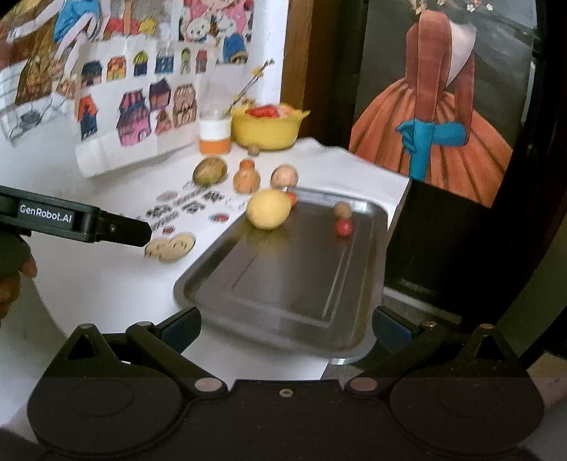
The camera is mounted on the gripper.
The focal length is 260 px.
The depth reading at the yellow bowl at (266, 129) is 59.2 cm.
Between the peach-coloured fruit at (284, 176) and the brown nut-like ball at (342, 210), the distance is 13.2 cm.
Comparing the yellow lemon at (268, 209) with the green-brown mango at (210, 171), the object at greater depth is the green-brown mango.
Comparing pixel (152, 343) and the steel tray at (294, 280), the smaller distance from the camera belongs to pixel (152, 343).
